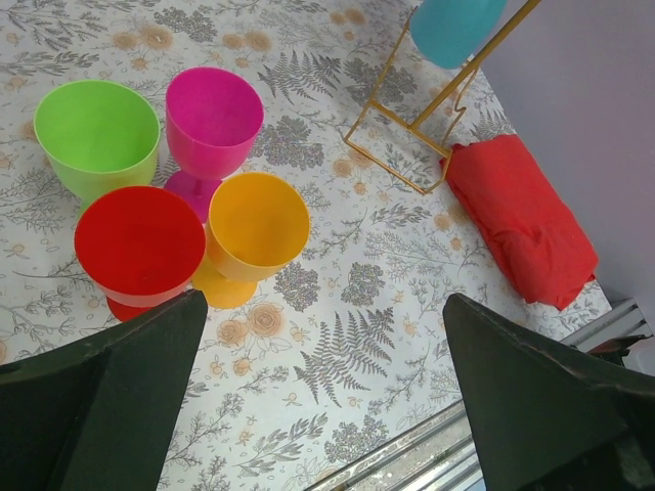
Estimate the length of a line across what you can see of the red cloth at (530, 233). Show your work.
True size ≈ 30.9 cm
Edge pixels: (474, 143), (573, 300)
Size in pixels = √((573 - 474)² + (300 - 143)²) = 186 px
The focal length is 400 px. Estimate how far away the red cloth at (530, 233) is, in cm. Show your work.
Depth = focal length × true size / size in pixels = 400 × 30.9 / 186 = 66.5 cm
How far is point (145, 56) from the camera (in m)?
0.520
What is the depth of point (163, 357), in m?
0.113
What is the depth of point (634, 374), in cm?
7.7
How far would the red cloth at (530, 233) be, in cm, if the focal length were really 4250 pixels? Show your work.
Depth = focal length × true size / size in pixels = 4250 × 30.9 / 186 = 706.0 cm
